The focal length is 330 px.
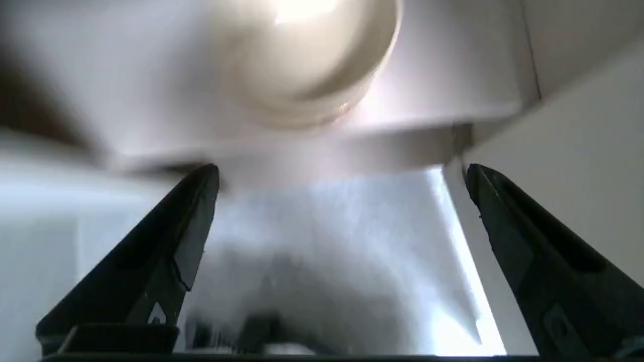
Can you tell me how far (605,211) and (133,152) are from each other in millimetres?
400

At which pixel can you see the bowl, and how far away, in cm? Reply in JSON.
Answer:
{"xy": [313, 50], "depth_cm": 30.3}

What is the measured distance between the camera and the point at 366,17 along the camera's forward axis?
29.3cm

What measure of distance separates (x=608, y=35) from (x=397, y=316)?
581 mm

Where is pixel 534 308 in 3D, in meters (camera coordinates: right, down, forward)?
(0.061, 0.036, 0.093)

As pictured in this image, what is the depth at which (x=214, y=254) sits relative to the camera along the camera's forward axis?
720 mm

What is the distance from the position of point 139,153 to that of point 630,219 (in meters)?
0.400

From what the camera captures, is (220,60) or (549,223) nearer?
(549,223)

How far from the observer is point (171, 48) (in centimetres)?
30.6

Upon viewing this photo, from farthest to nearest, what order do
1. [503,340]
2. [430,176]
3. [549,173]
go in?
[430,176], [503,340], [549,173]

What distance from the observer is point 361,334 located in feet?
2.171

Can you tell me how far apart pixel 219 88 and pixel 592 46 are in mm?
295

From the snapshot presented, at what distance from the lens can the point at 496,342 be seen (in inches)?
24.67

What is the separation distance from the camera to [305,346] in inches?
26.44

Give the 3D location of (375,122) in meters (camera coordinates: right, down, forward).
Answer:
(0.051, -0.054, 0.303)

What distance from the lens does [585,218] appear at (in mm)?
254

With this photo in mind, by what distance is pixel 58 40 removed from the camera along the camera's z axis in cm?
30.9

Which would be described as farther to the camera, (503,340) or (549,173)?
(503,340)
